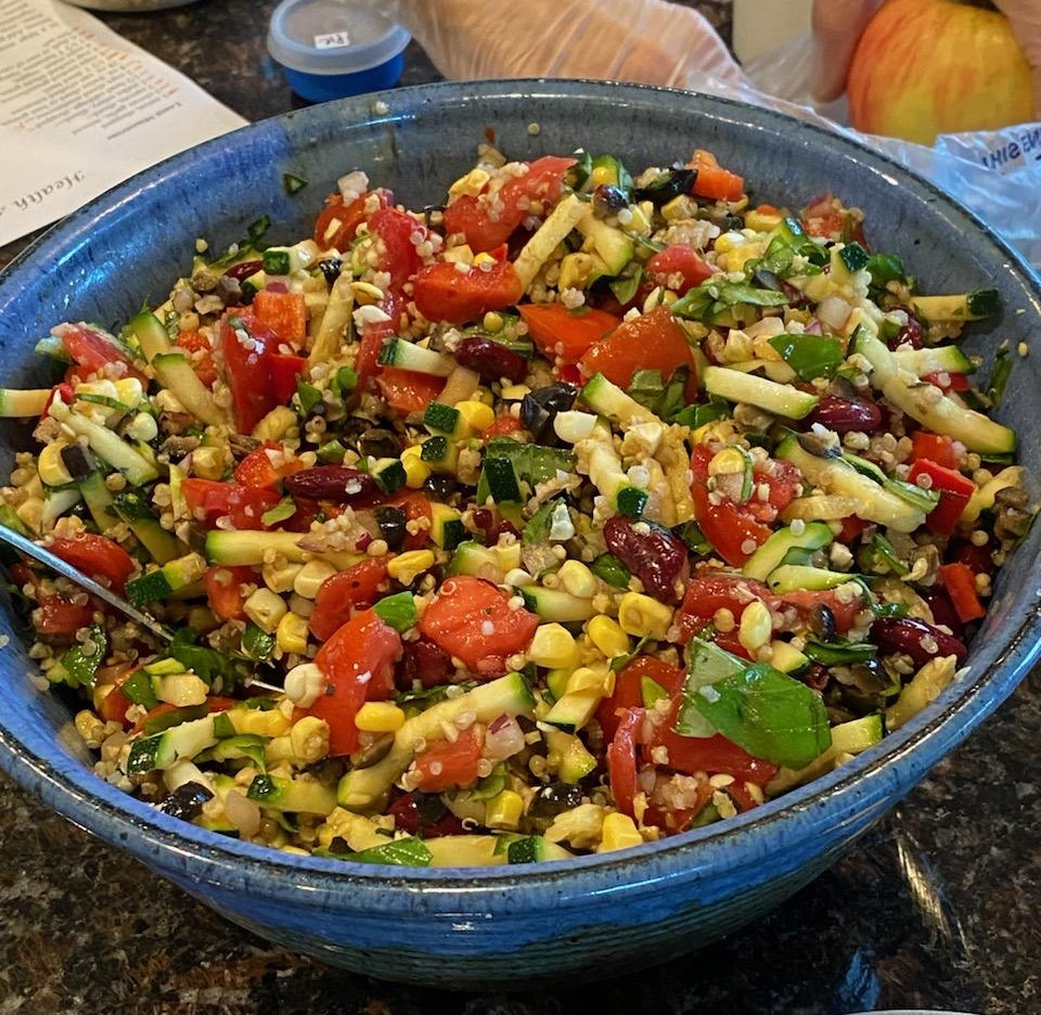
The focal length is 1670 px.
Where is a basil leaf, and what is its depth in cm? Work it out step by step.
Pixel: (767, 715)
Endpoints: (701, 688), (831, 742)
Span in the image = sqrt((831 - 701)**2 + (742 - 688)**2) = 141 px
Actual span ~ 2.6 cm
Depth = focal length * actual span / span in the image = 1670 * 2.6 / 141 = 30.8 cm
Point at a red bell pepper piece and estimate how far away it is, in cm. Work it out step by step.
Pixel: (962, 591)
Endpoints: (950, 564), (975, 619)
Span in the image = sqrt((975 - 950)**2 + (619 - 564)**2) = 60 px
Actual span ~ 1.3 cm
Depth = focal length * actual span / span in the image = 1670 * 1.3 / 60 = 36.2 cm
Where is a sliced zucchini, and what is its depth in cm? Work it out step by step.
Pixel: (431, 731)
Endpoints: (337, 798), (522, 677)
Span in the image = sqrt((522 - 337)**2 + (798 - 677)**2) = 221 px
Actual span ~ 4.3 cm
Depth = focal length * actual span / span in the image = 1670 * 4.3 / 221 = 32.5 cm
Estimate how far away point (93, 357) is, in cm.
39.2
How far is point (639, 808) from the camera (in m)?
0.315
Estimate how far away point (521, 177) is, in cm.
41.1
